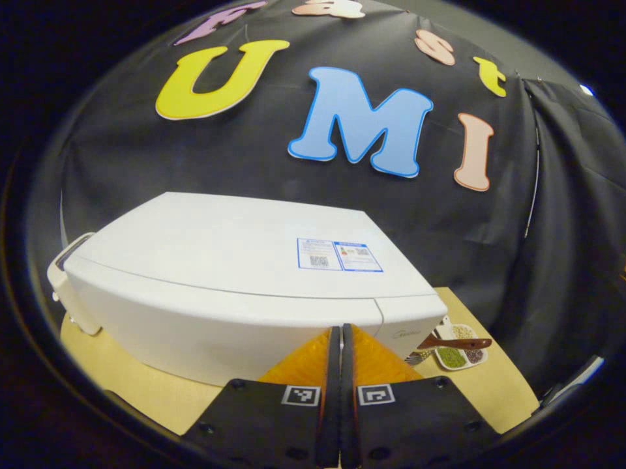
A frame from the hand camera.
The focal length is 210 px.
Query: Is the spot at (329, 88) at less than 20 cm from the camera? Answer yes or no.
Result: No.
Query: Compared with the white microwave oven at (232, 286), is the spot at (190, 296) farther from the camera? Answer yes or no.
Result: No.
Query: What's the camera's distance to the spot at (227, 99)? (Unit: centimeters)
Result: About 35.9 cm.
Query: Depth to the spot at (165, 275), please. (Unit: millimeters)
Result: About 149 mm.
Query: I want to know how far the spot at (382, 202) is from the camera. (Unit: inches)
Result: About 21.4 in.
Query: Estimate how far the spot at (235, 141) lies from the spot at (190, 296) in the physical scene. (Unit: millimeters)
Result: About 433 mm.
